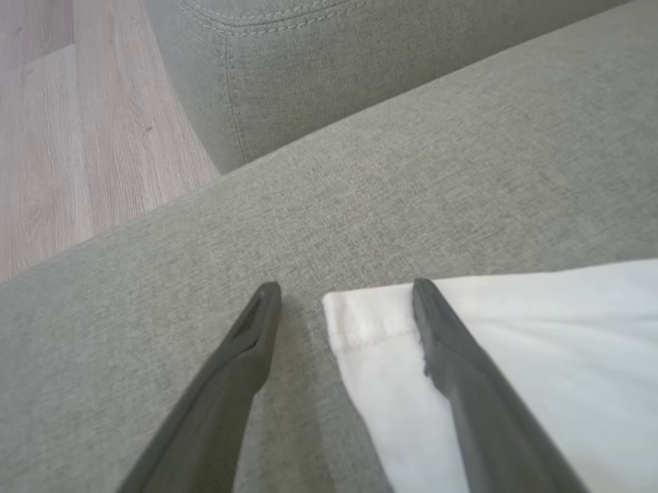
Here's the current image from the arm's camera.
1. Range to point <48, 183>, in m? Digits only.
0.589
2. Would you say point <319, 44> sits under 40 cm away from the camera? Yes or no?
Yes.
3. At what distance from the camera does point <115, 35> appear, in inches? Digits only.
27.7
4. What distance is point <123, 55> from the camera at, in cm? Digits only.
67.6
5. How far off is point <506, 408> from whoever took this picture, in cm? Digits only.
6.2
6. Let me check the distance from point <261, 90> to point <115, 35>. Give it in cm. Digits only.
73.9
